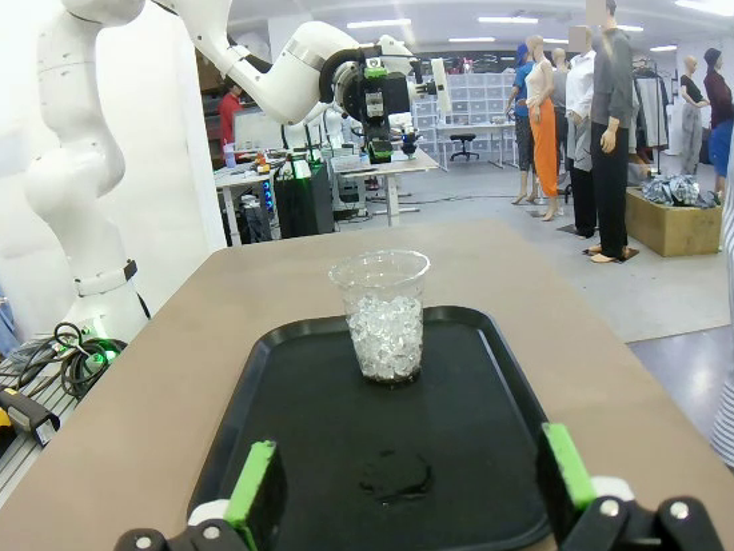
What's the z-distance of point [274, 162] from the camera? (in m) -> Roughly 3.44 m from the viewpoint.
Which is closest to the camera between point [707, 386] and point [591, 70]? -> Pretty sure it's point [707, 386].
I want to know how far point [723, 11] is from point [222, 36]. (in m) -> Around 6.06 m.
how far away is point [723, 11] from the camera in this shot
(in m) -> The depth is 3.91 m.
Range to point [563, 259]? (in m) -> Around 3.36 m.
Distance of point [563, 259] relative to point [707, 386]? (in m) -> My estimate is 1.76 m.
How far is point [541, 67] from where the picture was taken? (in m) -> Close to 3.97 m.
